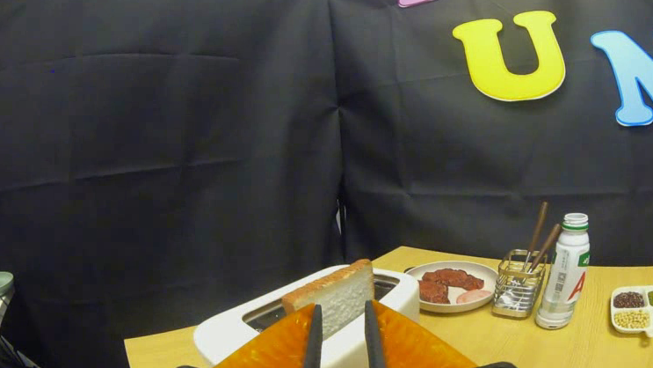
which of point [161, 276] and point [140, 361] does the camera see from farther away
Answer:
Point [161, 276]
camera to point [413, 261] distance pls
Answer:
0.709 m
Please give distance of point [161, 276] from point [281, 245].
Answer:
0.387 m
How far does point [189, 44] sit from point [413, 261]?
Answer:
0.953 m
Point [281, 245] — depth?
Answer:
0.871 m
